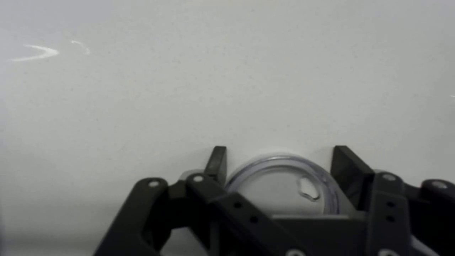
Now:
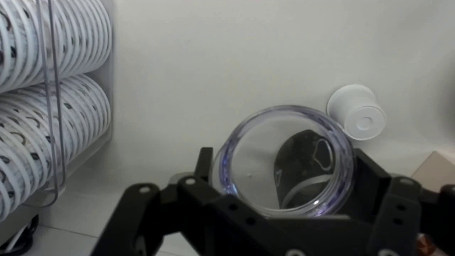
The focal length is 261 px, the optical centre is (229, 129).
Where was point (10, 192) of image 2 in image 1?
out of view
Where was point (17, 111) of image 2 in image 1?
out of view
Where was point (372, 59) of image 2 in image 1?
[430, 147]
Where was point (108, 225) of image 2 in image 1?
on the gripper
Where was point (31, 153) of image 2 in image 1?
out of view
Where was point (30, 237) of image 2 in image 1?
out of view
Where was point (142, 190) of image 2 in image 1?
on the gripper
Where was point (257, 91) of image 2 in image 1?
hidden
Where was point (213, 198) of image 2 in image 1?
on the gripper
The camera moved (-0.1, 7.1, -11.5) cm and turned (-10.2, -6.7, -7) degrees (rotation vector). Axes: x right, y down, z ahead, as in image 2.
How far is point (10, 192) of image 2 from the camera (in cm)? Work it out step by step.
Same point in image 1: out of view, so can't triangulate
Estimated depth ≈ 19.1 cm
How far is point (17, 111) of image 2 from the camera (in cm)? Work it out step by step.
Same point in image 1: out of view, so can't triangulate
Estimated depth ≈ 21.0 cm
